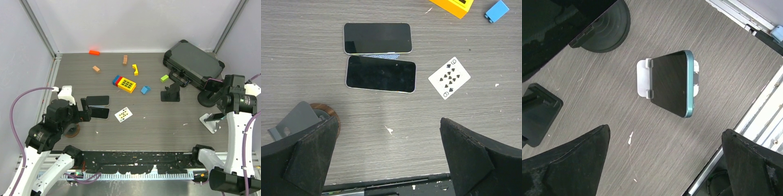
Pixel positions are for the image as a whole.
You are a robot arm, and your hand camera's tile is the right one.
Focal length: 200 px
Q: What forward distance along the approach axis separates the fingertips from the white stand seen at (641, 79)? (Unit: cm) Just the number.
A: 18.8
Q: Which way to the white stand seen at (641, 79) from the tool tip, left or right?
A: left
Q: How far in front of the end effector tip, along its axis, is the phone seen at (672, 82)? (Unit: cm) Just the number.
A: 9.3
